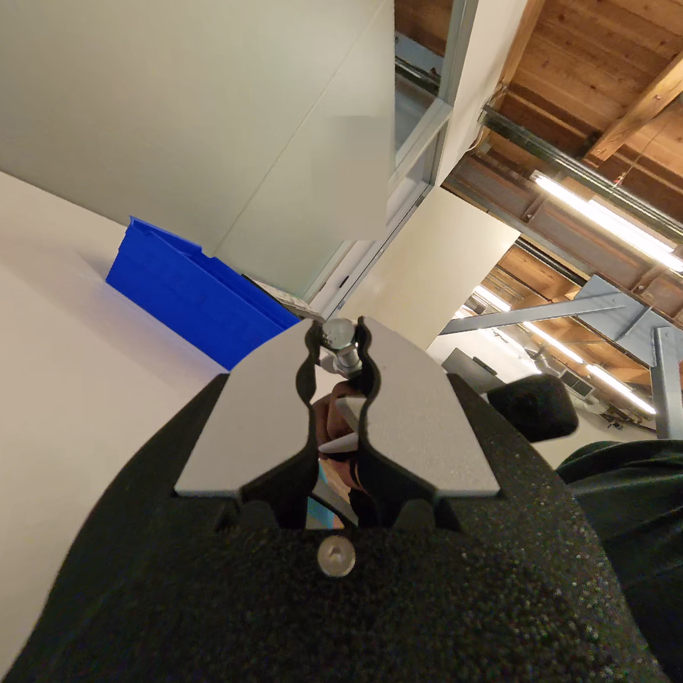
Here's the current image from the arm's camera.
What's the depth of the spot at [36, 147] in this frame? (Unit: centimetres) Leave out the unit. Answer: 57.3
I need to know which of the spot at [2, 398] and the spot at [30, 23] is farther from the camera. Answer: spot at [30, 23]
What's the distance from my viewpoint to the spot at [333, 316]? (Unit: centimetres) Leave out the unit. Answer: 317.0
Give me the range from the camera to the spot at [511, 87]. (Unit: centimetres) Leave out the unit. Answer: 294.3
How far is the spot at [487, 198] from the spot at [169, 305]? (Unit: centimetres) Leave out the unit. Answer: 372.2
Which of these two is further from the camera: the spot at [487, 198], the spot at [169, 305]? Answer: spot at [487, 198]
What's the length of the vector from the spot at [333, 316] to the spot at [30, 23]? (Unit: centimetres) Leave out the unit. Answer: 272.6
